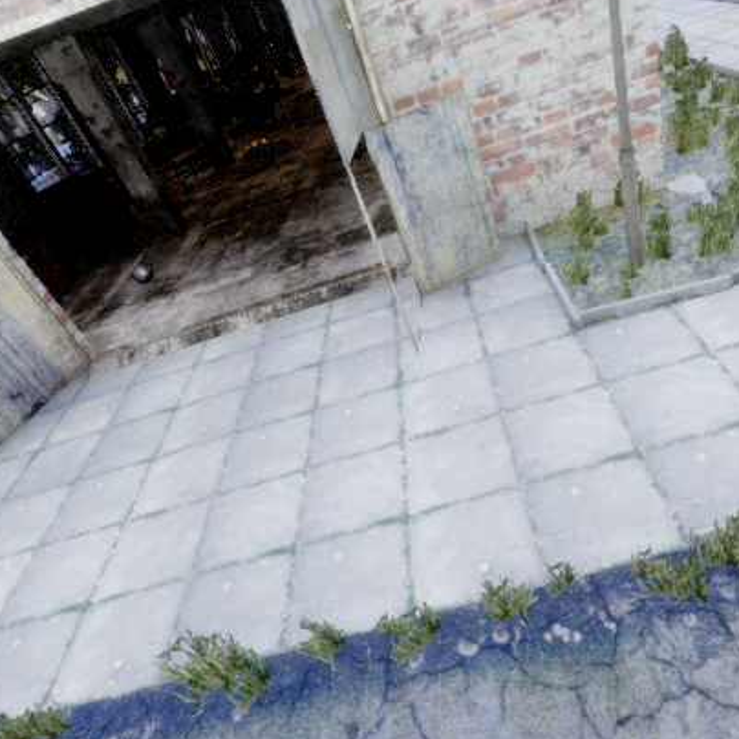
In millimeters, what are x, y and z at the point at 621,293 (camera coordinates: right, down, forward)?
(2748, -806, 6139)

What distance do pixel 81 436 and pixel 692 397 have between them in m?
7.45

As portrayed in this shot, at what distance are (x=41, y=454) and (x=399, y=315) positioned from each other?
501 cm

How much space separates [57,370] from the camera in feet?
31.2

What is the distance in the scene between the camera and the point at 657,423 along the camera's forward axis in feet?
15.1

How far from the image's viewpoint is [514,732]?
3077mm

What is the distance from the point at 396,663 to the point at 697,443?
9.32 ft

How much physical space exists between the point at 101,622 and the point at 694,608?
4.75 metres

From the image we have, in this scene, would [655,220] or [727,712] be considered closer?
[727,712]

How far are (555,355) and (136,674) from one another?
466 centimetres

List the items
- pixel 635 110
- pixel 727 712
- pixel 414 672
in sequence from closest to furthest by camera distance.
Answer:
pixel 727 712 < pixel 414 672 < pixel 635 110

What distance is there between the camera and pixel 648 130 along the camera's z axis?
25.8ft

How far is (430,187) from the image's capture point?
23.4ft

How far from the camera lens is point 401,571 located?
4.37m

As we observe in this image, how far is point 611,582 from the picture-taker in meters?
3.59

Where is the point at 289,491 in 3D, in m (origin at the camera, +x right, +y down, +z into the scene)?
(-0.73, 1.20, 5.70)

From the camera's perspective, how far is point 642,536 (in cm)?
378

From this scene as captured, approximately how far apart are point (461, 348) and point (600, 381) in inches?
70.5

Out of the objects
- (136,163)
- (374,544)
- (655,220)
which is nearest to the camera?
(374,544)

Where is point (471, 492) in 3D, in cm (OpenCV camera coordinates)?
(87, 105, 477)

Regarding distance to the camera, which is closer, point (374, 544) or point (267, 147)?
point (374, 544)

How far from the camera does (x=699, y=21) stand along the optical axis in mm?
15552

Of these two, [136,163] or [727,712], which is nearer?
[727,712]
